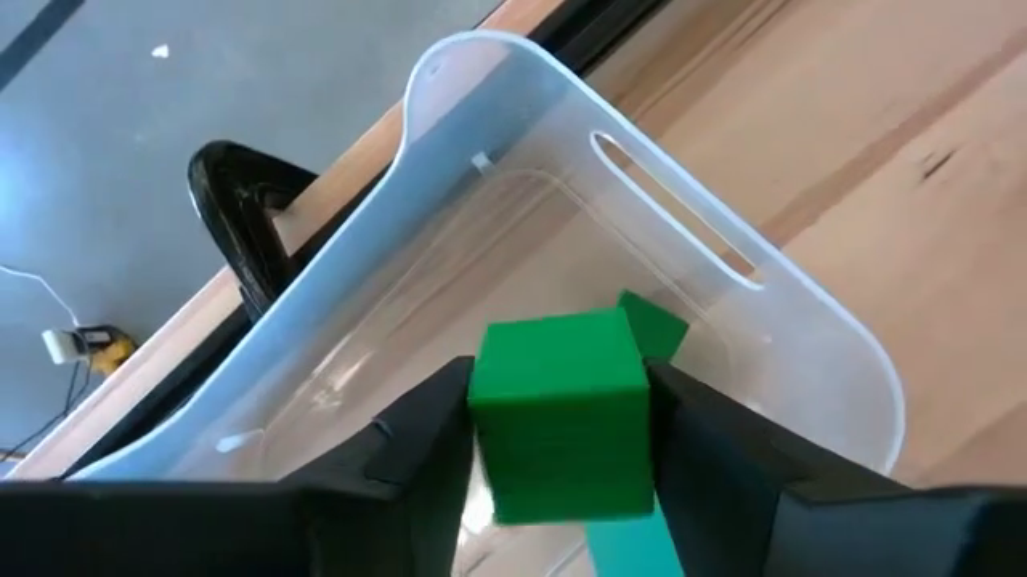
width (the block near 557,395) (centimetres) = 3
